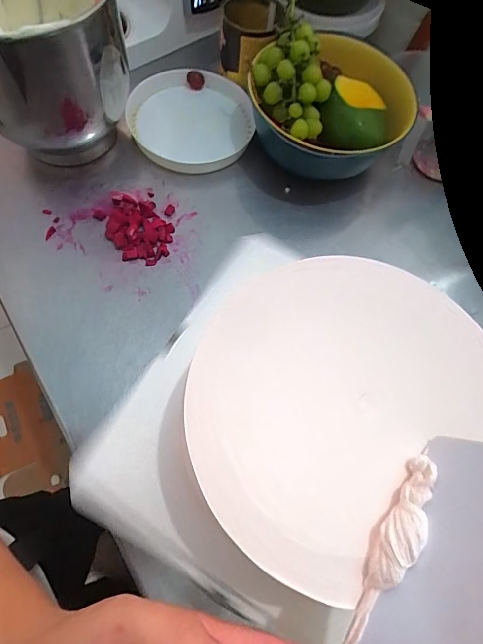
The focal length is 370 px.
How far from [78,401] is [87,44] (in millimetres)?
412

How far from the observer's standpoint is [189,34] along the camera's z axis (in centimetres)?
66.2

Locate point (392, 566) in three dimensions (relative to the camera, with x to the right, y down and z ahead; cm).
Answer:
(7.2, 11.7, 17.6)

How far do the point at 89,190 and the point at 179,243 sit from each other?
0.533 ft

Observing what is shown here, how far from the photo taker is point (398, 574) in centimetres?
17.4

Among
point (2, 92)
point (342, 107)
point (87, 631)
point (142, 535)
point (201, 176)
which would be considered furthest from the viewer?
point (201, 176)

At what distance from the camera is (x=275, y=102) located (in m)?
0.54

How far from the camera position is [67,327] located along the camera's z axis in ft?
1.56

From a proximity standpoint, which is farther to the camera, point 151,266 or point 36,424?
point 36,424

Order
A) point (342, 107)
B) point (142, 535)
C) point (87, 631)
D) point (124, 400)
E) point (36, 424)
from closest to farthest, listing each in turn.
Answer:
1. point (87, 631)
2. point (142, 535)
3. point (124, 400)
4. point (342, 107)
5. point (36, 424)

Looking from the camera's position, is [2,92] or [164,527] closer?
[164,527]

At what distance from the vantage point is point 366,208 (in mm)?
678

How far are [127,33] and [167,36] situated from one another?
0.08 m

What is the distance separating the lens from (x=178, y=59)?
0.69 meters

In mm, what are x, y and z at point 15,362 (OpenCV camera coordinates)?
(-744, 134, 1213)

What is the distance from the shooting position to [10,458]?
1.14 metres

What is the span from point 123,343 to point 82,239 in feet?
0.55

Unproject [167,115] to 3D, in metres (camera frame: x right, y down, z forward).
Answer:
(-0.124, -0.348, 0.621)

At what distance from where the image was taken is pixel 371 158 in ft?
1.81

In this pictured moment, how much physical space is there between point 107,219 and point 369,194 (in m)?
0.44

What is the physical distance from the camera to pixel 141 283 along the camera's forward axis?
507 millimetres

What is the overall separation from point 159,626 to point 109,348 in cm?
35.8

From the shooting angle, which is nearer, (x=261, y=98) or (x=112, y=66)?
(x=261, y=98)
